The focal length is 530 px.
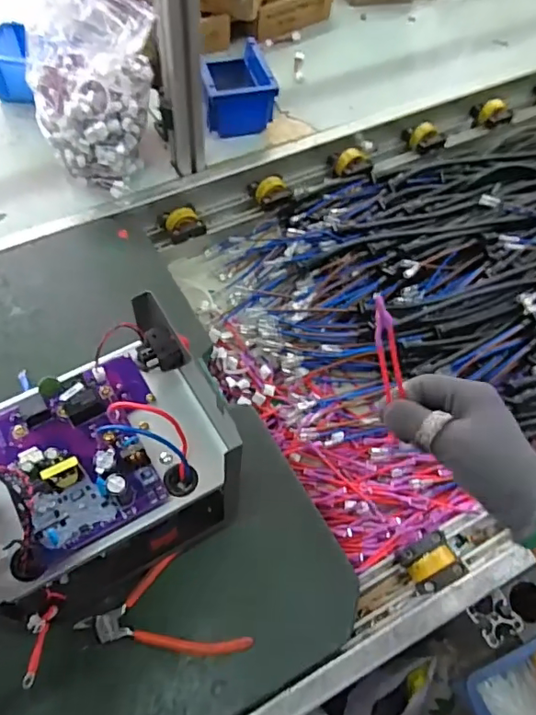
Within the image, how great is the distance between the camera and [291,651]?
17.70 inches

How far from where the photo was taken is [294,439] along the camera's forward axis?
61.6cm

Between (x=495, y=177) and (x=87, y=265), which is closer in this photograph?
(x=87, y=265)

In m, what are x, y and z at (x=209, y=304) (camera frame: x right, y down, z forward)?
(-0.083, -0.073, 0.742)

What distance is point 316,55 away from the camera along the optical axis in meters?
0.95

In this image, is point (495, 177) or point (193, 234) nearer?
point (193, 234)

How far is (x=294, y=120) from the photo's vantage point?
0.84 metres

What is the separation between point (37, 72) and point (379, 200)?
1.614 feet

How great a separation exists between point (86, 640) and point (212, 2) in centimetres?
92.2

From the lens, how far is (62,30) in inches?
26.21

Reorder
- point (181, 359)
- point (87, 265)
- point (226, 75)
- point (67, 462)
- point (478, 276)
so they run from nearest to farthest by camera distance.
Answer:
point (67, 462) → point (181, 359) → point (87, 265) → point (478, 276) → point (226, 75)

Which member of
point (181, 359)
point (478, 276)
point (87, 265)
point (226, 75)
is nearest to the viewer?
point (181, 359)

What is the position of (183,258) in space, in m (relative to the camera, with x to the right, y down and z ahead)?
(-0.126, -0.144, 0.783)

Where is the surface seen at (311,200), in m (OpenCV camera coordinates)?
(0.064, -0.235, 0.820)

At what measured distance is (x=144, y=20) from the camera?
657 mm

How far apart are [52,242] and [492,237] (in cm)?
60.6

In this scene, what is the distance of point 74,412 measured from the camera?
39.1cm

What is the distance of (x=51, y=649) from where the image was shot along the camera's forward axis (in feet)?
1.39

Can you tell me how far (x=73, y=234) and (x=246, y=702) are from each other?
1.885 ft

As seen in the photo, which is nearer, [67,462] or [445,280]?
[67,462]

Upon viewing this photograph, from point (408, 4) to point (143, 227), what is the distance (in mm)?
733

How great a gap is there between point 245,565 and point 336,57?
0.87 metres

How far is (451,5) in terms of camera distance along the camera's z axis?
1.08 meters
